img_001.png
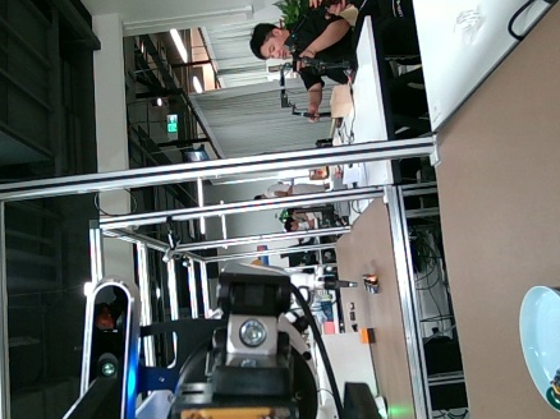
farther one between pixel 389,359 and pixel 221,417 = pixel 389,359
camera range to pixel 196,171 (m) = 1.29
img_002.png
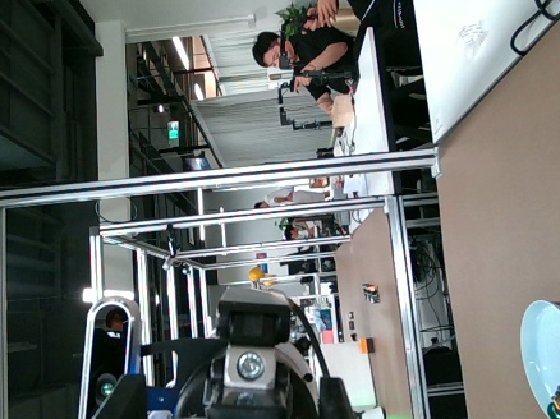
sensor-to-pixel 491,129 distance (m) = 0.93
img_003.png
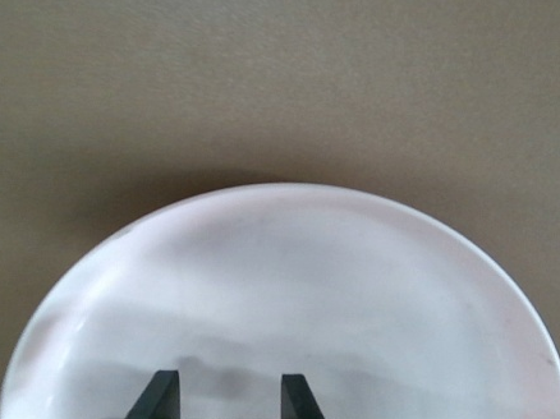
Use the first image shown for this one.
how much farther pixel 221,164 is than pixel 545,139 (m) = 0.55
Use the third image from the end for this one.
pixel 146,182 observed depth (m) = 1.28
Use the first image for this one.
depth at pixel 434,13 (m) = 1.18
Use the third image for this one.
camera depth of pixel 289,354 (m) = 0.17
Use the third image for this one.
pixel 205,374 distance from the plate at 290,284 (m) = 0.04
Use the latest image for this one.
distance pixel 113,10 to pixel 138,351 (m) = 0.11
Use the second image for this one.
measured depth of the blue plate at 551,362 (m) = 0.76
